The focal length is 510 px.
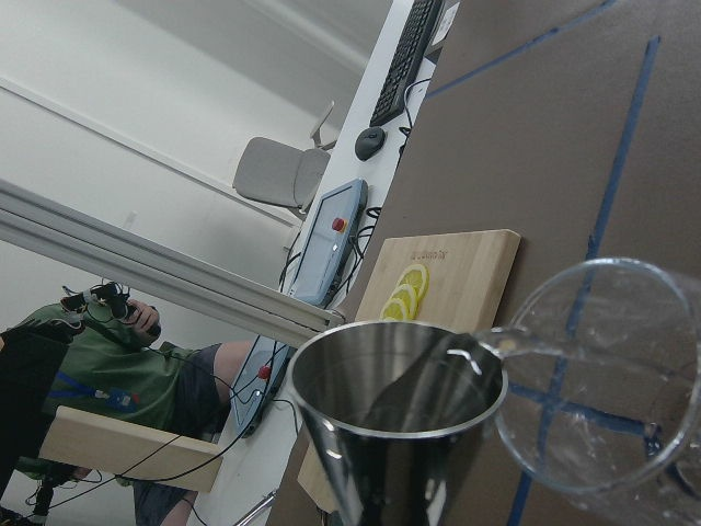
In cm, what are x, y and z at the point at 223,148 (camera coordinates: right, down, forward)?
(-64.5, -59.6, 258.6)

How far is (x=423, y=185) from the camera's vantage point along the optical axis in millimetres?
683

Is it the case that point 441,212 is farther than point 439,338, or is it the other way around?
point 441,212

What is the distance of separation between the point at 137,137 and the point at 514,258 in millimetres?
2340

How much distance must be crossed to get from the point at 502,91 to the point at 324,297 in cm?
57.0

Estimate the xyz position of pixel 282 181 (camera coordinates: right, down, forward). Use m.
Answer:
(-0.291, -0.357, 2.151)

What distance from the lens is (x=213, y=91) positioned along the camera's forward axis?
2572 millimetres

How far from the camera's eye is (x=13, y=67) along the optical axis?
2.20 metres

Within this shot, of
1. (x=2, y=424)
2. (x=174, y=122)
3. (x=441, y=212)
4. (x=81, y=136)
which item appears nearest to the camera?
(x=441, y=212)

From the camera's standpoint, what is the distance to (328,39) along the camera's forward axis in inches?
97.56

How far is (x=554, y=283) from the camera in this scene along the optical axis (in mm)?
154

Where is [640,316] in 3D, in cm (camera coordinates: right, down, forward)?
(8.9, 1.6, 15.7)

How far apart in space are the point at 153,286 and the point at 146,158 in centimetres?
203.4

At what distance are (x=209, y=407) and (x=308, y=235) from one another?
2.054 feet

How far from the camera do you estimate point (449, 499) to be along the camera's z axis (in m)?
0.16

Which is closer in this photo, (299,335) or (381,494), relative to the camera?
(381,494)

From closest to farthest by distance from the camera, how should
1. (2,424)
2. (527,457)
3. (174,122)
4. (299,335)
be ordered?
(527,457) → (299,335) → (2,424) → (174,122)

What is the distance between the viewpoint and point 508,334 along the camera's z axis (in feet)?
0.55

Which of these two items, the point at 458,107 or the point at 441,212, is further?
the point at 458,107

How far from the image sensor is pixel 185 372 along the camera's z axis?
154.6 cm

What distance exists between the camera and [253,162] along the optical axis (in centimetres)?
215.2

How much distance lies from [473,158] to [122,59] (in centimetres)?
232.3

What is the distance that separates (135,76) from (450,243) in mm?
2356
